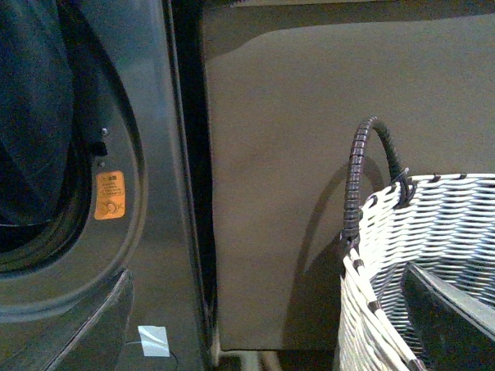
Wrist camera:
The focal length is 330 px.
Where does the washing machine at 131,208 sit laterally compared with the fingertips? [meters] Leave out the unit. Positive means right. -0.127
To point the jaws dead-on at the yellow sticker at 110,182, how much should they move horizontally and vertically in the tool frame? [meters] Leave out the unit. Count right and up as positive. [-0.146, -0.095]
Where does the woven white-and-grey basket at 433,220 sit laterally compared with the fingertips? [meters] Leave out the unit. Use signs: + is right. 0.230
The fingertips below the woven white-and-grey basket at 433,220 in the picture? Yep
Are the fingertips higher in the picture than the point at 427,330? Yep
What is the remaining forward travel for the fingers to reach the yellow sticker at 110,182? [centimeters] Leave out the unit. 24.9
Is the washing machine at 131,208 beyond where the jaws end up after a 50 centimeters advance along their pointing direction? Nope
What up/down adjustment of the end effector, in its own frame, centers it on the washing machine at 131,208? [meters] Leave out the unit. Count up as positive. -0.128
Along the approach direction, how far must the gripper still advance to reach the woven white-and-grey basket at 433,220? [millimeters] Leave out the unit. 247
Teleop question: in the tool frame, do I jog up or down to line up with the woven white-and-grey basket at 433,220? down
